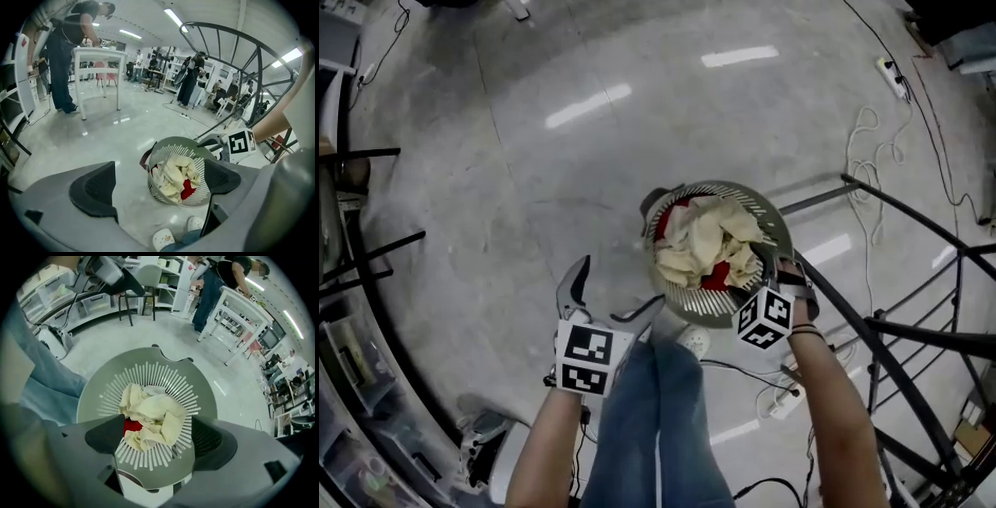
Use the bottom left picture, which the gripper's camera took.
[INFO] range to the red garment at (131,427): 10.2 in
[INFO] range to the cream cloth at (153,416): 10.1 in
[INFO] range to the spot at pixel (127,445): 8.0 in
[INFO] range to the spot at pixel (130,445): 7.3 in
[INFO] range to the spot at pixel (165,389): 14.2 in
